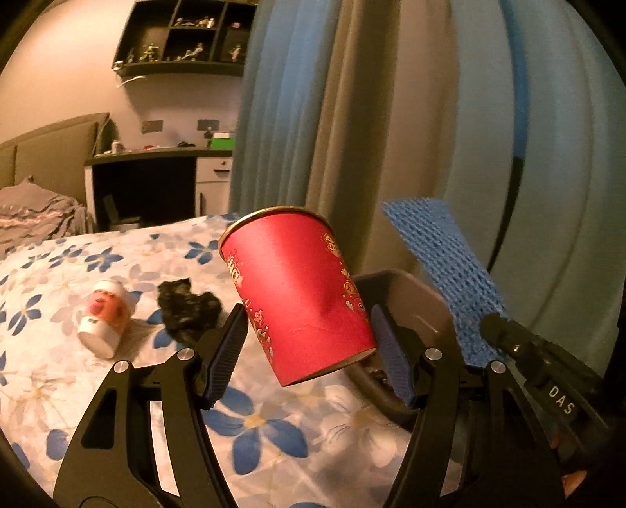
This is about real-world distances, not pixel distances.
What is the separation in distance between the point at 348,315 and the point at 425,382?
4.6 cm

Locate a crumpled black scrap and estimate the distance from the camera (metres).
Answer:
(187,308), 0.238 metres

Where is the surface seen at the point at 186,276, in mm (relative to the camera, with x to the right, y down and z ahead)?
(-220, 49, 379)

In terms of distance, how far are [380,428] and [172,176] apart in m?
1.51

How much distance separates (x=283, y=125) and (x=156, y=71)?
1.43 metres

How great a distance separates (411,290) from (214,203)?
1.25 metres

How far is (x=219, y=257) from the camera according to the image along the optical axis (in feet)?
1.52

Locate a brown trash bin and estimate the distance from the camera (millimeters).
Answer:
(411,296), 418 millimeters

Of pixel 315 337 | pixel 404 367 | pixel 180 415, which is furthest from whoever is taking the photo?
pixel 315 337

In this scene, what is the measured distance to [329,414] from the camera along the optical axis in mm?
201

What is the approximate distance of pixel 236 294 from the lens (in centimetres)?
36.4

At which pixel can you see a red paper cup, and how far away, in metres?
[297,293], 0.099 metres

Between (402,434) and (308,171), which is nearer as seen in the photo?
(402,434)

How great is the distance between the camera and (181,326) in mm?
227

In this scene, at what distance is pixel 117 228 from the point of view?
1180 millimetres

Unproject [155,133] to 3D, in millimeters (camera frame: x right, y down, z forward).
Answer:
(-1183, -885, 1377)

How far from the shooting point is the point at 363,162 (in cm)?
43.9

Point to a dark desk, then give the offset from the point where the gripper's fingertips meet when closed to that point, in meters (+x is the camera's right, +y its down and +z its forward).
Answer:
(144, 183), offset (-1.062, -0.454, 1.085)

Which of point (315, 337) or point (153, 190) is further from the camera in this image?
point (153, 190)

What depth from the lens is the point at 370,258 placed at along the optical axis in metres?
0.49

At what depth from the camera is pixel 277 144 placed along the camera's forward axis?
2.291 feet
